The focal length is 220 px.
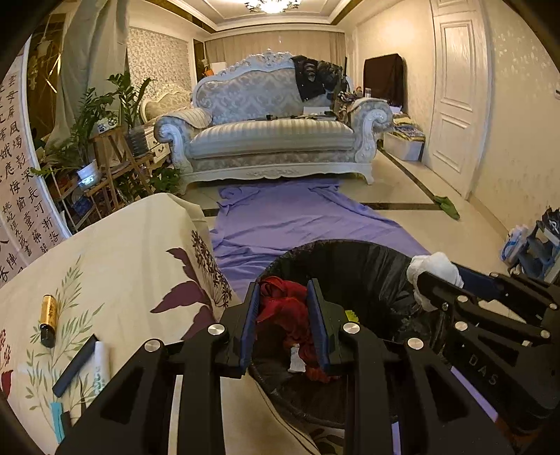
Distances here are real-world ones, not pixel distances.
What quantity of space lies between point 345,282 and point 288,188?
1321 millimetres

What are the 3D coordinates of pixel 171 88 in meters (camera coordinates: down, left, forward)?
(-2.643, 2.004, 2.789)

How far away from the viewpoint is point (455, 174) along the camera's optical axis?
62.90 inches

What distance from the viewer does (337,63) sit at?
4.097 m

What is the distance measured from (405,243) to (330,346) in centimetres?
122.4

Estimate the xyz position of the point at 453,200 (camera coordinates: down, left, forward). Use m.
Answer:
(-0.319, -1.546, 1.485)

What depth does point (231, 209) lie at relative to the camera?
143.5 cm

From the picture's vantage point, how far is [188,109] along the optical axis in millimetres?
1558

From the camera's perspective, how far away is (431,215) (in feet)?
4.309

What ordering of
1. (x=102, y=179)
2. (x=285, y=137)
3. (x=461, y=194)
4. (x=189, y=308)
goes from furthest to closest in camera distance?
(x=461, y=194), (x=285, y=137), (x=102, y=179), (x=189, y=308)

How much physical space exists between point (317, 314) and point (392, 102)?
10.908 feet

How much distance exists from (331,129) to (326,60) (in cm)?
466.7

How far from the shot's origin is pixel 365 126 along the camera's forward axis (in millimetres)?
1387

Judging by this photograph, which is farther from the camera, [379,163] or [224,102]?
[379,163]

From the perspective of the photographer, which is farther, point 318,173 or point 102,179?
point 318,173

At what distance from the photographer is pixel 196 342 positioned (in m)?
0.067

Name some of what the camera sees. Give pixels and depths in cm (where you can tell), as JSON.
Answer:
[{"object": "gold battery", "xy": [47, 320]}, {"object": "counter", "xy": [139, 245], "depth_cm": 23.3}, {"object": "black stick", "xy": [75, 364]}, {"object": "crumpled red wrapper", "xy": [285, 308], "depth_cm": 10.9}]

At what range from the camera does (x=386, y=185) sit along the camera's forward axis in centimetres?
166.5
